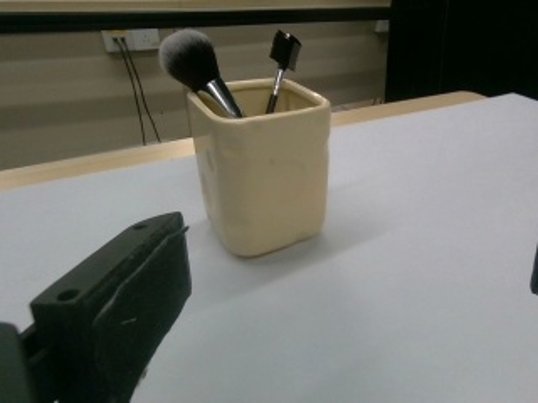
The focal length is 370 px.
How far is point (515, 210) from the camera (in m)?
0.34
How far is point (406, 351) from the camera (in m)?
0.21
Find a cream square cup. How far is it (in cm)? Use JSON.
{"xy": [261, 151], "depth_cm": 22.3}
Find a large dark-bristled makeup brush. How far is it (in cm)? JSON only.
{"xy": [187, 56], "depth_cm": 23.6}
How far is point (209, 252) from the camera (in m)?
0.28
